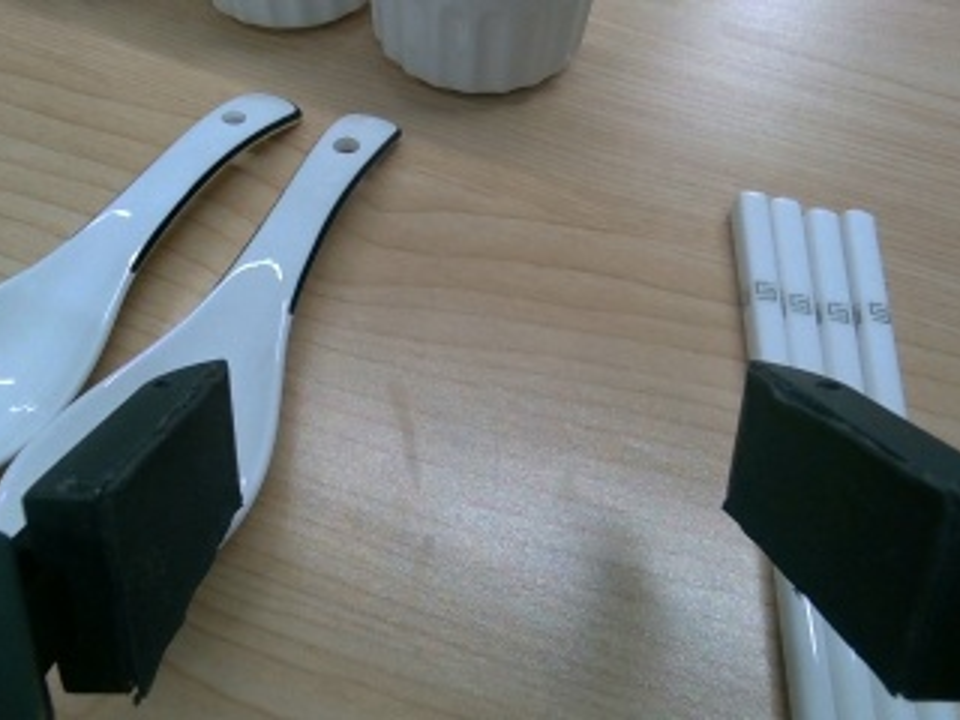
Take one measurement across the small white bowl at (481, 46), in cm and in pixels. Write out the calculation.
Actual size ≈ 5.4 cm
Opposite edges: (382, 46), (577, 46)
Size in pixels = 577 - 382 = 195 px
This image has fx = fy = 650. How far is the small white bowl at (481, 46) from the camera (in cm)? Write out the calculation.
Depth = focal length * actual size / size in pixels = 650 * 5.4 / 195 = 18.0 cm
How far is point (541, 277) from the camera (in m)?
0.155
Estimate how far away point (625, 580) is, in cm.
12.2
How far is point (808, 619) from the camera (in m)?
0.114
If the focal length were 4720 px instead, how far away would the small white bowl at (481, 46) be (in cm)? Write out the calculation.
Depth = focal length * actual size / size in pixels = 4720 * 5.4 / 195 = 130.7 cm
